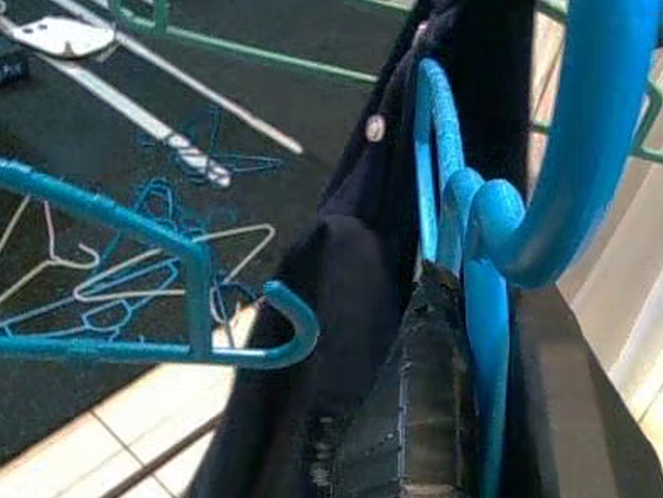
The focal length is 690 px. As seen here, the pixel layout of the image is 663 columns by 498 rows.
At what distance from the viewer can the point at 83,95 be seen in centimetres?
167.4

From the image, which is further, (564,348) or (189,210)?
(189,210)

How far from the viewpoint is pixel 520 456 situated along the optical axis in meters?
0.06

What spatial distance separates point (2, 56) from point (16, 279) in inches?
26.88

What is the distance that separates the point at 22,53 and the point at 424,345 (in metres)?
1.81

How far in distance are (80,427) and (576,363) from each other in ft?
3.47

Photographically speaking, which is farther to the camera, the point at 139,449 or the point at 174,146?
the point at 174,146

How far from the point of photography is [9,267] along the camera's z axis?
1.24 meters

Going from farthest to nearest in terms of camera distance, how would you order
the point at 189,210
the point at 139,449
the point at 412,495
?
the point at 189,210 > the point at 139,449 > the point at 412,495

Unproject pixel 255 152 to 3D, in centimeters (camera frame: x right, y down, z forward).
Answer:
(-16.9, -21.8, 157.7)

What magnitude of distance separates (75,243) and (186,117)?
0.48 meters

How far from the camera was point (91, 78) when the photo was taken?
1.74 meters

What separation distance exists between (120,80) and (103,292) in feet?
2.42

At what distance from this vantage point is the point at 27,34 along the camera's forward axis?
6.030 feet

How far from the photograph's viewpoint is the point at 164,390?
107.6cm

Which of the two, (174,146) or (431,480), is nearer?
(431,480)

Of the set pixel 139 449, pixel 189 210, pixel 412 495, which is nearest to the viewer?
pixel 412 495

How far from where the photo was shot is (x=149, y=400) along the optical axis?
1062 millimetres

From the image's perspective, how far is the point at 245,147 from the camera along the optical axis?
1.58 metres

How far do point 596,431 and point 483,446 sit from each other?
0.036ft

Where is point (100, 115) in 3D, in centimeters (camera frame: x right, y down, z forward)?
(-52.3, -30.5, 161.9)

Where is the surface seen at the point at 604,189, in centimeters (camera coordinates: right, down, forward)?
(2.5, -0.5, 6.1)

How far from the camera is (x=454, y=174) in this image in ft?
0.35
